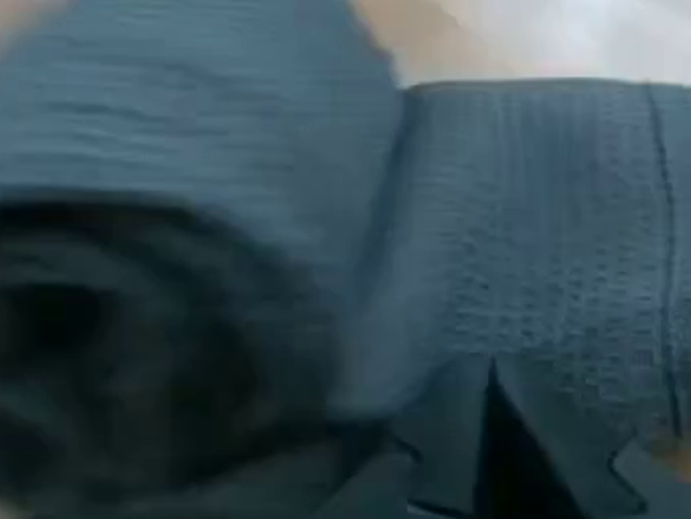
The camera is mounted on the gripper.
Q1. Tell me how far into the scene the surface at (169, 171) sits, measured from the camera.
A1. By my estimate, the surface at (169, 171) is 8.5 centimeters from the camera.

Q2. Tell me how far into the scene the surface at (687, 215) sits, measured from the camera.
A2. By my estimate, the surface at (687, 215) is 11.4 centimeters from the camera.

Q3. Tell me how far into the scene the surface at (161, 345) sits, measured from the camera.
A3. By my estimate, the surface at (161, 345) is 9.4 centimeters from the camera.

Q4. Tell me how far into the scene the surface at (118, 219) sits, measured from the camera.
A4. By my estimate, the surface at (118, 219) is 8.4 centimeters from the camera.

